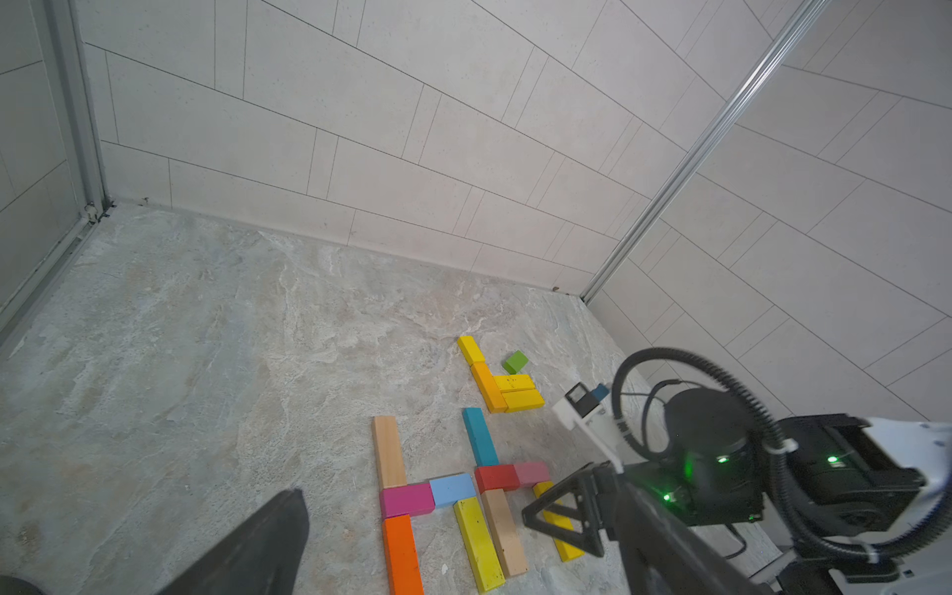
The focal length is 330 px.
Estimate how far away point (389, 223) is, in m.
0.729
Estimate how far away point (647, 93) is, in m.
0.735
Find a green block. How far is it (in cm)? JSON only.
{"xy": [517, 360], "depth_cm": 65.2}
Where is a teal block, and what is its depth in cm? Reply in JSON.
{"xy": [481, 441], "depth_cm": 48.4}
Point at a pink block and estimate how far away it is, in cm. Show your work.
Pixel: (408, 499)
Opposite edges: (381, 505), (433, 497)
Apparent size = √((433 - 381)² + (505 - 497)²) = 53 px
Actual size ≈ 6.1 cm
Depth = focal length · actual size / apparent size = 330 · 6.1 / 53 = 38.0 cm
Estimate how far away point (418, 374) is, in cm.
52.5
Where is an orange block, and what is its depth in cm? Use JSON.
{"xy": [398, 531], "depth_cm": 34.5}
